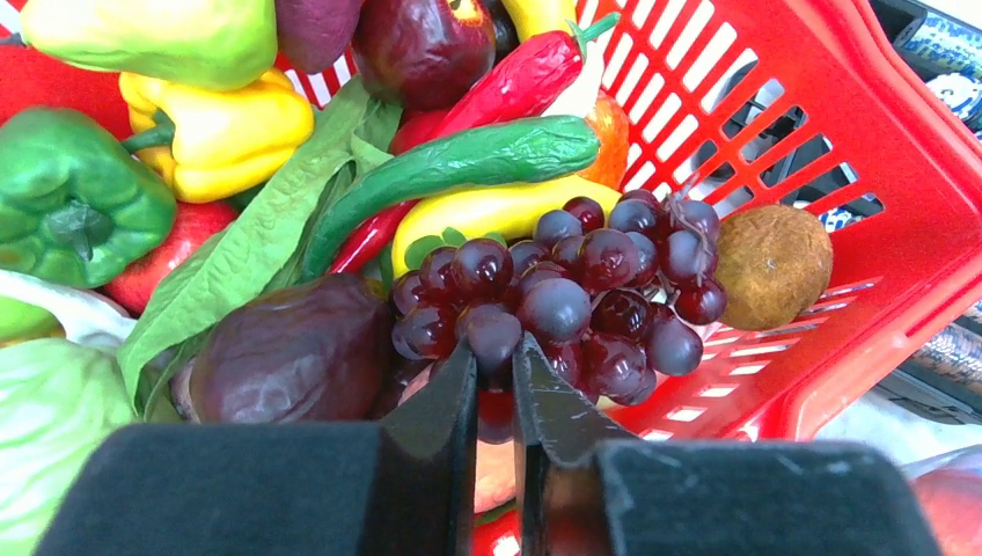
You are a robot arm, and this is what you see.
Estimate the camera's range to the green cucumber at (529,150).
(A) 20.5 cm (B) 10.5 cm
(A)
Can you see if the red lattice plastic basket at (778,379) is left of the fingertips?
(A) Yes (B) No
(B)
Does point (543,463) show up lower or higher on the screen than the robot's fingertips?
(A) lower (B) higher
(A)
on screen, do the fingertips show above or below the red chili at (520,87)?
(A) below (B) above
(A)
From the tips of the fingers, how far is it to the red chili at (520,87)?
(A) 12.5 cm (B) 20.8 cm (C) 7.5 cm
(A)
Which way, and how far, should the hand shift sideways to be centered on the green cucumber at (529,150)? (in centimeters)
1.2 cm right
